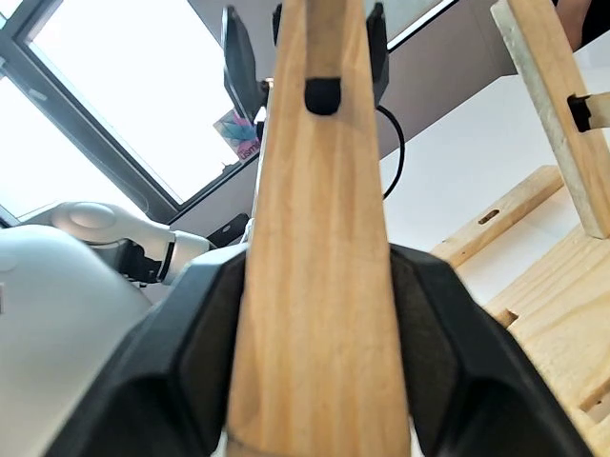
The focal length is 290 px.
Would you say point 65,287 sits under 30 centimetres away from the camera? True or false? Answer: True.
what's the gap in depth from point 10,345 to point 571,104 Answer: ~4.5 centimetres.
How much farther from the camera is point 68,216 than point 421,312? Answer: ~21.9 centimetres.
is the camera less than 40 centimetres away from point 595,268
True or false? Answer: True.
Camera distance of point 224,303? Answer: ~7.0 centimetres.
